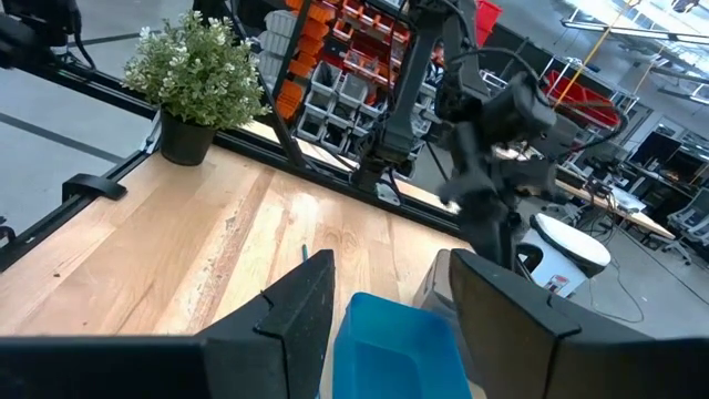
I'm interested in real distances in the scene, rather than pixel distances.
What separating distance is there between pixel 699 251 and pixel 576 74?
3.271 metres

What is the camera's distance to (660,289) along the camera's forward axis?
385.9 cm

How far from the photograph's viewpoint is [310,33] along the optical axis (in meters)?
2.434

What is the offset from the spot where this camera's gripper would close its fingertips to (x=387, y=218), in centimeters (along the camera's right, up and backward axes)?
(5.1, -1.8, -60.5)

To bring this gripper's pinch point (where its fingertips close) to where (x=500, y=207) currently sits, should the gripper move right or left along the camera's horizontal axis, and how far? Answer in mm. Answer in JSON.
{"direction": "right", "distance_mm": 146}

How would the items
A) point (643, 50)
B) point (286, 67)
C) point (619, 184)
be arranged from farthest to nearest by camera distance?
point (643, 50) → point (619, 184) → point (286, 67)

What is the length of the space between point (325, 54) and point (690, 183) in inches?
209.75

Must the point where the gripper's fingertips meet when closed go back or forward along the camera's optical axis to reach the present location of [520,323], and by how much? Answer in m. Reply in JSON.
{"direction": "back", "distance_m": 0.041}

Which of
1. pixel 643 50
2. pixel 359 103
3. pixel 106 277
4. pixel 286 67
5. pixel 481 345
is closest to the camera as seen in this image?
pixel 481 345

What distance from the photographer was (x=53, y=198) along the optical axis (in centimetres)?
145.6

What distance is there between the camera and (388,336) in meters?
0.432

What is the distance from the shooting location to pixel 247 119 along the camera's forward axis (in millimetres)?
539

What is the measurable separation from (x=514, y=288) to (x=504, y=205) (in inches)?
13.41

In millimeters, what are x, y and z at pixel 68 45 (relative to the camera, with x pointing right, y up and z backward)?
(-505, 270, -619)

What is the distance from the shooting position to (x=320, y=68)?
2327mm

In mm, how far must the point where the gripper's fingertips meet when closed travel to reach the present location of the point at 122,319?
329

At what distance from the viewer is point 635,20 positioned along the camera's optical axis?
4.424 m

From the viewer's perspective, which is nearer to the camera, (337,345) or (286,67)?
(337,345)

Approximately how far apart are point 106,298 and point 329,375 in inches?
9.12

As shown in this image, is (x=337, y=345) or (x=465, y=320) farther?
(x=337, y=345)

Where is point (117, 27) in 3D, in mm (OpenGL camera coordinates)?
(-2118, 1539, -3142)

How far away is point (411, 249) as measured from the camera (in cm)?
65.7

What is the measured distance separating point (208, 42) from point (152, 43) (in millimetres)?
70

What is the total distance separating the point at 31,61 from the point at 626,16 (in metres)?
5.897

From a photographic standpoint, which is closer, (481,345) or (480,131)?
(481,345)

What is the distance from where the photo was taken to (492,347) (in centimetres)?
7.9

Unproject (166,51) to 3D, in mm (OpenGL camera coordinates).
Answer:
(-245, 192, -458)
